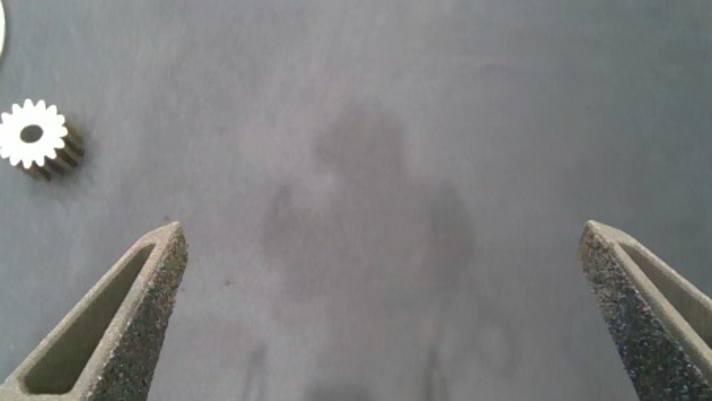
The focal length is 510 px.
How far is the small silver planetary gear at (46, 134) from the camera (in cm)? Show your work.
Real size ≈ 4.0 cm
Edges: (12, 163), (65, 119)
Size in the image = √((65 - 12)² + (163 - 119)²) = 69 px
Distance from the camera = focal length · real size / size in the image = 510 · 4.0 / 69 = 29.6 cm
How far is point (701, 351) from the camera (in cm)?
8.3
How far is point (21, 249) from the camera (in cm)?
31.7
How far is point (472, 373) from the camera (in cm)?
30.8
